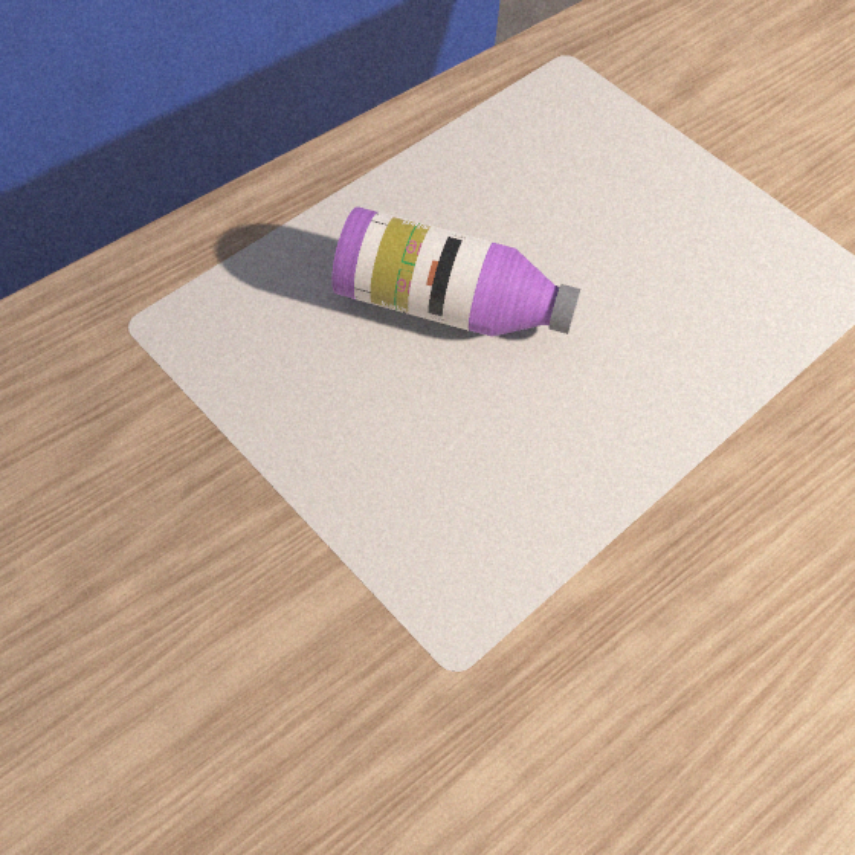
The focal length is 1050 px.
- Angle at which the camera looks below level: 58°
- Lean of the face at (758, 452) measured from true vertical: 90°
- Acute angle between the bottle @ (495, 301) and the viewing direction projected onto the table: 77°
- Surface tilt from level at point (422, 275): 45°
